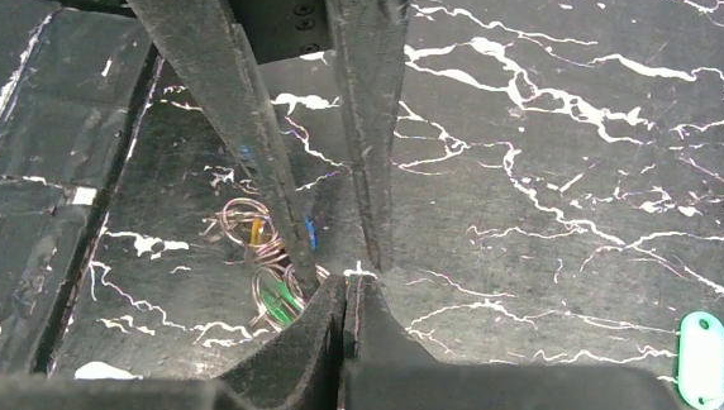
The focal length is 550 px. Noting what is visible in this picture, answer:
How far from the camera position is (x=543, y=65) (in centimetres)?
32.9

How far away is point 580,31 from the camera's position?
13.41 inches

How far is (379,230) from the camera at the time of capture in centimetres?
15.5

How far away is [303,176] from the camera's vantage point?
11.55 inches

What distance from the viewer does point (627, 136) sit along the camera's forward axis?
1.027 feet

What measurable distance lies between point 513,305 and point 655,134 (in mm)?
138

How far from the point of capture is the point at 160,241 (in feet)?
0.907

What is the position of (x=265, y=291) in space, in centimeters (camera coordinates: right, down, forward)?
(-4.7, 4.3, 26.9)

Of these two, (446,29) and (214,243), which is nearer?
(214,243)

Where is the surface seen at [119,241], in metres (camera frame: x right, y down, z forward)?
(-0.121, 0.018, 0.276)

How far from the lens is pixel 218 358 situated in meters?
0.256

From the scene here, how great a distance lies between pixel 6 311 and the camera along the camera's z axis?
26.2cm

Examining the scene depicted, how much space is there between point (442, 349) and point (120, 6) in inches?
10.48

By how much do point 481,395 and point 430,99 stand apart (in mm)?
294

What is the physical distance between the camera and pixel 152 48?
12.66 inches

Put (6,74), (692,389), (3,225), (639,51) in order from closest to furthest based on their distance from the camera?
1. (692,389)
2. (3,225)
3. (6,74)
4. (639,51)

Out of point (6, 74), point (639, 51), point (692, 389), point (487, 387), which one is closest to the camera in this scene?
point (487, 387)

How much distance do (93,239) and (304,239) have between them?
168mm

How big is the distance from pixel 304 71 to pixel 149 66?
3.45 inches

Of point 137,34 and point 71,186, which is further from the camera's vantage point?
point 137,34

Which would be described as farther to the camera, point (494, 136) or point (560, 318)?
point (494, 136)

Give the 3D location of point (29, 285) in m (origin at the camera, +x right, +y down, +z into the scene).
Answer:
(-0.161, 0.039, 0.267)
